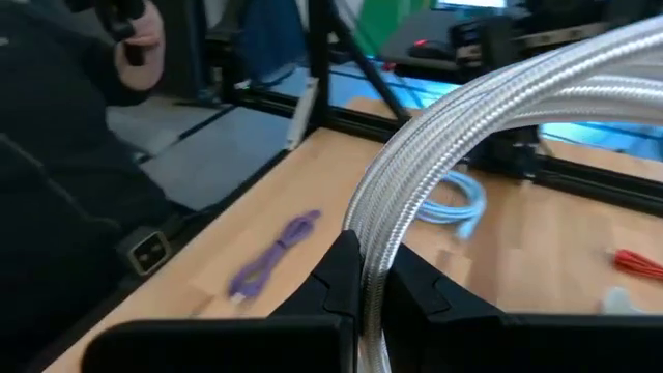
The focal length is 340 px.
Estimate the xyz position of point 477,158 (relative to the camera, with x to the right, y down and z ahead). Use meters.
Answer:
(0.251, -0.052, 0.602)

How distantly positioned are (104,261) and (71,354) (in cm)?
10.4

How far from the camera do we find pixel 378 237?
0.278 feet

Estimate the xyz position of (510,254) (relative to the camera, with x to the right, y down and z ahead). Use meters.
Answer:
(0.237, 0.092, 0.458)

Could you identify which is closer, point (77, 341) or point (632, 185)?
point (77, 341)

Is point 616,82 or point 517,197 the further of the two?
point 517,197

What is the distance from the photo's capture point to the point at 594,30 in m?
0.268

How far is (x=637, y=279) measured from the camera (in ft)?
1.403

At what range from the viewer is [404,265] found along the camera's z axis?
0.079 metres

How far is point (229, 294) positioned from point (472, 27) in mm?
391

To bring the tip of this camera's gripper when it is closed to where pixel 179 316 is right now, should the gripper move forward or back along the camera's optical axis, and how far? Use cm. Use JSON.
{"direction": "forward", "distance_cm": 27.2}

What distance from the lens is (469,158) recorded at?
606mm

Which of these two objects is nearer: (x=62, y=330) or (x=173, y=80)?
(x=62, y=330)

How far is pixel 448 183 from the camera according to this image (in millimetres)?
575

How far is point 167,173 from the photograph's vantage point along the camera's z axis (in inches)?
79.07

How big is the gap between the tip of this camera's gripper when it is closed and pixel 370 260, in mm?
24

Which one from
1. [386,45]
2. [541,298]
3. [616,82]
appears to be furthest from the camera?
[386,45]

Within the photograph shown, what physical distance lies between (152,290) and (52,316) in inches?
4.11

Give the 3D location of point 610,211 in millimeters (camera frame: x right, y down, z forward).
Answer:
(432, 39, 526)

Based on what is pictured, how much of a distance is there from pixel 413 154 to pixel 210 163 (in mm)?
2171

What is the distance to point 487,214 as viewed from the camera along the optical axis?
51.8 cm

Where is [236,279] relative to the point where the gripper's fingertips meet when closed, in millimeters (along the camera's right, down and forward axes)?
(-135, 95, 303)

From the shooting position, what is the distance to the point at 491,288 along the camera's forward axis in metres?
0.415

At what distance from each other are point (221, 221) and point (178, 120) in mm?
2333

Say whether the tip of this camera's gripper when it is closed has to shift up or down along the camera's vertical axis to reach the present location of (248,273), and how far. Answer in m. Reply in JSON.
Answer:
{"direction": "down", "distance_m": 0.089}

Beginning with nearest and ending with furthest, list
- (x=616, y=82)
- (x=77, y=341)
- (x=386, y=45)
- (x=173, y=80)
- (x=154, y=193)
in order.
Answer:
1. (x=616, y=82)
2. (x=77, y=341)
3. (x=154, y=193)
4. (x=386, y=45)
5. (x=173, y=80)

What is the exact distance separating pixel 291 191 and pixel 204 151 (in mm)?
1829
